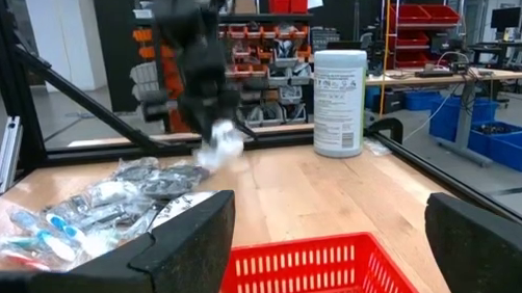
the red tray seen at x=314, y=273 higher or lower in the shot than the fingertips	Lower.
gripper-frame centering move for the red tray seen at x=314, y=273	8 mm to the right, 174 mm down.
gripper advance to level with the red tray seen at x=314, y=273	165 mm.
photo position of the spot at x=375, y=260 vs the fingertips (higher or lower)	Lower.
